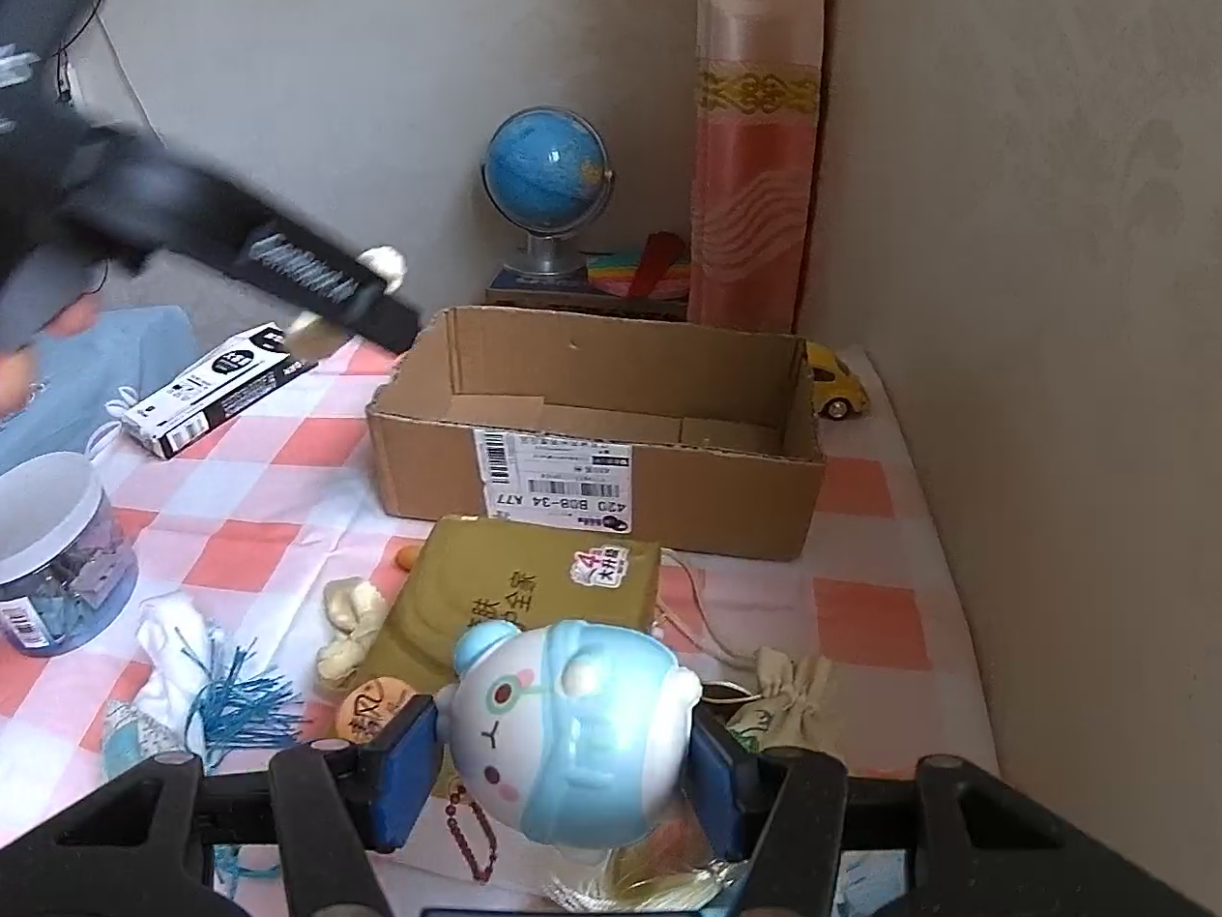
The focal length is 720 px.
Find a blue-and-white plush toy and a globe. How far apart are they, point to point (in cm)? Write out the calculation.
Blue-and-white plush toy: pixel (567, 722), depth ≈ 11.4 cm
Globe: pixel (545, 162), depth ≈ 99.0 cm
Gap in the image plane ≈ 61.8 cm
Depth gap = 99.0 - 11.4 = 87.6 cm
Distance = sqrt(gap in the image plane^2 + depth gap^2) = sqrt(61.8^2 + 87.6^2) = 107.2 cm
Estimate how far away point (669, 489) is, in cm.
34.1
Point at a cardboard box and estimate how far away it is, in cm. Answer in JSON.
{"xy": [610, 394], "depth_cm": 45.6}
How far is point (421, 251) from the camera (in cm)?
131.1
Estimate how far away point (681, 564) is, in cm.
36.3
